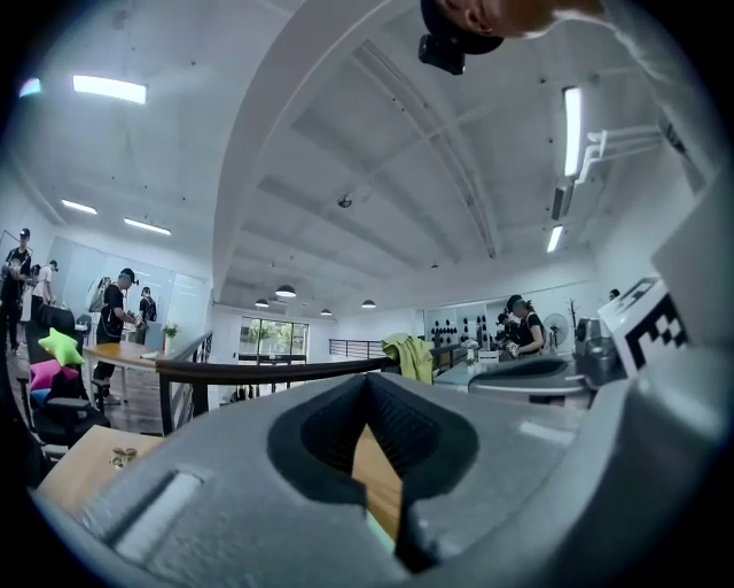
What's the distance from my viewpoint to the spot at (260, 304)?
(a) 19.1 ft
(b) 5.8 ft
(c) 10.5 ft
(d) 34.6 ft
a
How far is the spot at (391, 295) from me, looking through this camera?
(a) 36.8 ft
(b) 21.8 ft
b
Between the spot at (482, 333) and the spot at (461, 203), which is nearer the lens?
(a) the spot at (482, 333)
(b) the spot at (461, 203)
b
Depth check: is the spot at (512, 177) in front of the spot at (483, 263) from the camera's point of view?
(a) Yes
(b) No
a
Under 3 ft from the camera, the spot at (221, 368)?
(a) Yes
(b) No
a
